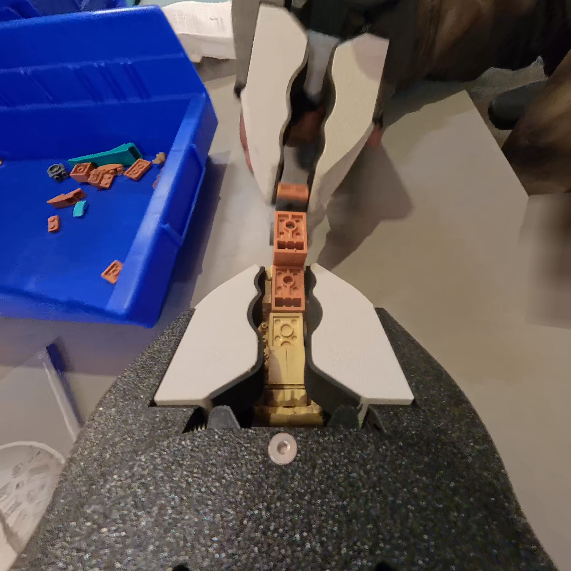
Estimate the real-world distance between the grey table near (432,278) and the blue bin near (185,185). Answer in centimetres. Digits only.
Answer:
19.2
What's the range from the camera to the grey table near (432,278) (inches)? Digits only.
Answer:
6.8
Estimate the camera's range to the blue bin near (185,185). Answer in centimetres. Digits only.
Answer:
17.7
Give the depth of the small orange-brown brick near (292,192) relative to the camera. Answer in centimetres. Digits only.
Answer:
12.5
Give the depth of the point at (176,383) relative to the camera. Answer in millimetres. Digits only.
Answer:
67
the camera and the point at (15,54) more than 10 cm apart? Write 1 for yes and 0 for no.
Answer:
1
